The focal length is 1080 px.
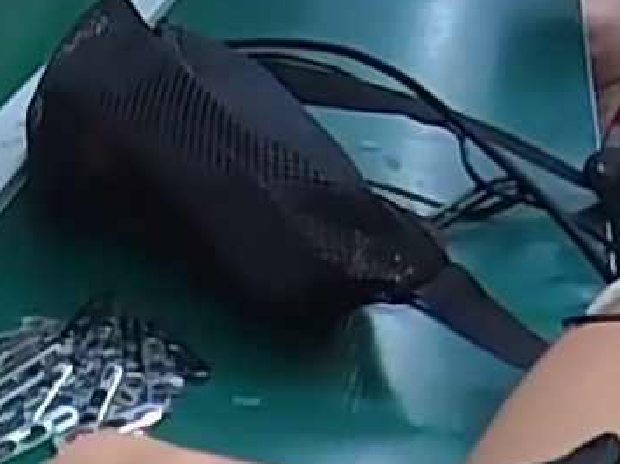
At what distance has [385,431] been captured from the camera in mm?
438

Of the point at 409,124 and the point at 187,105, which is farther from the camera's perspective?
the point at 409,124

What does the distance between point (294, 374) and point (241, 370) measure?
0.02 m

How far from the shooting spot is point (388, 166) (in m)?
0.62

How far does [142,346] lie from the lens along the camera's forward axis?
444mm

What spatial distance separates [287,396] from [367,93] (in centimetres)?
21.7

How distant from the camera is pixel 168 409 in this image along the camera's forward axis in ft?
1.36

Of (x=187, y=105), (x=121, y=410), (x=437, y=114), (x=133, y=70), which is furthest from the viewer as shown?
(x=437, y=114)

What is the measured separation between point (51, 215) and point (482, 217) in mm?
219

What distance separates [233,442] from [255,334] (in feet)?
0.16

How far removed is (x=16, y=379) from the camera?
0.42 meters

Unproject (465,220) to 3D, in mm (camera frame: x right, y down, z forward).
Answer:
(77, -6, 566)

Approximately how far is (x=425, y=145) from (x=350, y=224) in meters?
0.21

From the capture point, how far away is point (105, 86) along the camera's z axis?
0.52 meters

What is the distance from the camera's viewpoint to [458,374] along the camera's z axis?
0.44m

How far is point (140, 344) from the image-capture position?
0.45 metres

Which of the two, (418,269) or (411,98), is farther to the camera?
(411,98)

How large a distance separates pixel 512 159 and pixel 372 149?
0.09 m

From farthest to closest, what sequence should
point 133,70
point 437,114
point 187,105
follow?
point 437,114, point 133,70, point 187,105

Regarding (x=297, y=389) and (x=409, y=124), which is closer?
(x=297, y=389)

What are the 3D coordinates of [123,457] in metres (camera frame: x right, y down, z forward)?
(-0.023, 0.028, 0.133)

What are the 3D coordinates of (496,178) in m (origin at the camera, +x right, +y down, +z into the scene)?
(0.089, -0.026, 0.547)

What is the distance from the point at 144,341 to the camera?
17.58 inches
